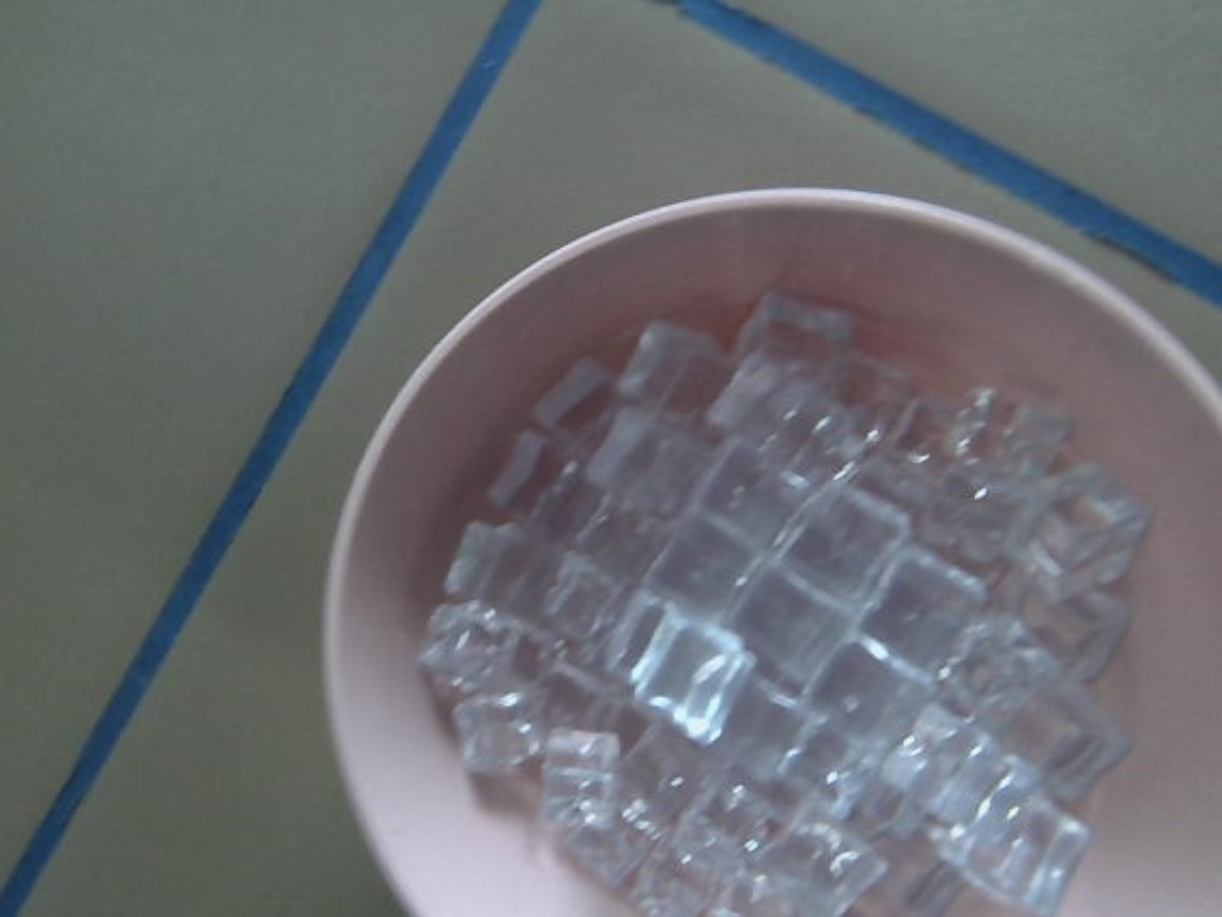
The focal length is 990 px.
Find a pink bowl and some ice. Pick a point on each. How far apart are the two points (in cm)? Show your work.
Pink bowl: at (956, 298), depth ~ 22.5 cm
Ice: at (928, 599), depth ~ 24.3 cm
Offset in the image plane ~ 7.0 cm
Depth offset = 24.3 - 22.5 = 1.8 cm
Straight-line distance = sqrt(offset in the image plane**2 + depth offset**2) = sqrt(7.0**2 + 1.8**2) = 7.2 cm
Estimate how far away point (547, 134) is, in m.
0.314
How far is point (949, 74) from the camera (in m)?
0.288
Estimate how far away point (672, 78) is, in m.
0.305
